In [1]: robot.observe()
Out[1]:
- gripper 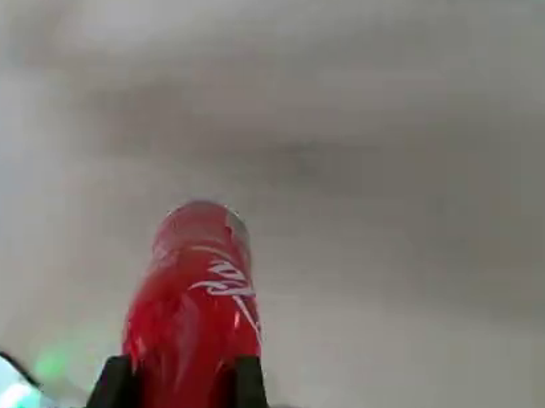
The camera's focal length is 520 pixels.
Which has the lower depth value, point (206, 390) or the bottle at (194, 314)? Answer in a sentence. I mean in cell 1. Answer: Pretty sure it's point (206, 390).
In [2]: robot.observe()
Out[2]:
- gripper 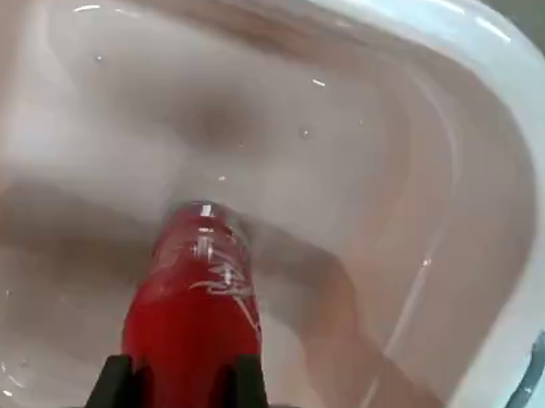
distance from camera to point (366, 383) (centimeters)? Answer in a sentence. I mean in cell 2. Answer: That's 20.3 cm.
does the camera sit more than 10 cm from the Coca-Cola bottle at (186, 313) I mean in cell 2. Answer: Yes
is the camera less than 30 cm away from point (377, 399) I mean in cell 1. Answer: No
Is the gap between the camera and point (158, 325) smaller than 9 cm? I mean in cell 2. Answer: No
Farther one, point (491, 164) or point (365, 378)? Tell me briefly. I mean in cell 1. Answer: Probably point (365, 378).
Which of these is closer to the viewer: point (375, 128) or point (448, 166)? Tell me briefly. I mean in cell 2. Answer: Closer: point (448, 166)
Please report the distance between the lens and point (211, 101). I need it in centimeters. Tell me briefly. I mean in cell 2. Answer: About 26.0 cm from the camera.
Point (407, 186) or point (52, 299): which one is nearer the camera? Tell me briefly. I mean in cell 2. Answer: Looks like point (407, 186).
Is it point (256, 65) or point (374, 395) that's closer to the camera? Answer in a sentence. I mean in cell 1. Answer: Point (256, 65) is the nearer one.
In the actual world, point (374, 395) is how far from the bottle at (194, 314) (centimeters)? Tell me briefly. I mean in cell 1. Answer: About 52.3 cm apart.
